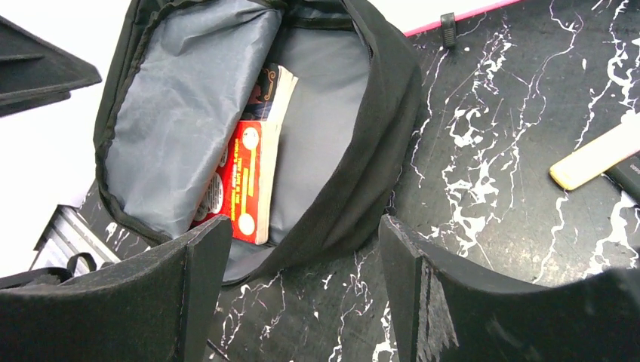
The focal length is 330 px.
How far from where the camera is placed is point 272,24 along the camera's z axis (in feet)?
1.126

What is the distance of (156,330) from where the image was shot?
0.263ft

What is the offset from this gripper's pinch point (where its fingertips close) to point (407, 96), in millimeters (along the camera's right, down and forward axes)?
(83, -94, 133)

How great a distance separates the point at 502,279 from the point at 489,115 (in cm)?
27.8

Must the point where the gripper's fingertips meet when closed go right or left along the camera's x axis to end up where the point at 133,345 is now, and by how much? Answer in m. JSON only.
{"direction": "left", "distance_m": 0.033}

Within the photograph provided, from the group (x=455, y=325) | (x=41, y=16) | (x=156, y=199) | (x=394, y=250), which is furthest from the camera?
(x=41, y=16)

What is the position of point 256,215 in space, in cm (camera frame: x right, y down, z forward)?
(-6.7, 3.2, 34.2)

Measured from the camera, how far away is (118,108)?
1.260 ft

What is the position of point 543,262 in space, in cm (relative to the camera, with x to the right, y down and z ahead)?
(17.8, 6.3, 25.9)

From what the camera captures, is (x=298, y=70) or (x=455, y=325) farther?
(x=298, y=70)

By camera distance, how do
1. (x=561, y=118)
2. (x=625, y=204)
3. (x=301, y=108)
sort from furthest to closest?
(x=301, y=108) > (x=561, y=118) > (x=625, y=204)

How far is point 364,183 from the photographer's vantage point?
0.262 metres

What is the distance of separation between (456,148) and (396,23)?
0.495 ft

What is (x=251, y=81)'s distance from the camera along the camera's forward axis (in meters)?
0.342

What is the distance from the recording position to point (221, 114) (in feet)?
1.115

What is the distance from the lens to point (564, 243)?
256 mm

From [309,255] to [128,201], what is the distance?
0.687 ft

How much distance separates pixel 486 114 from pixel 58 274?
0.495 m

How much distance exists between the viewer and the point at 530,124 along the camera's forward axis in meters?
0.292

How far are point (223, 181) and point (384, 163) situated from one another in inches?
7.25

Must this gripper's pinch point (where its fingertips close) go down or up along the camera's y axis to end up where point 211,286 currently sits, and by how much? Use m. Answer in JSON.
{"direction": "down", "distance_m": 0.020}

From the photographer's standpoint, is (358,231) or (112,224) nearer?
(358,231)

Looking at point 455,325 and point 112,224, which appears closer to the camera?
point 455,325

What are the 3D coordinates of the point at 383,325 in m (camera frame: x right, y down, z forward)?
(0.057, 0.130, 0.300)

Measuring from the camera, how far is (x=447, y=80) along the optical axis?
340mm

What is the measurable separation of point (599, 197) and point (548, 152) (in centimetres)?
5.1

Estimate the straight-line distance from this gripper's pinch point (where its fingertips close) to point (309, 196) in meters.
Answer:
0.187
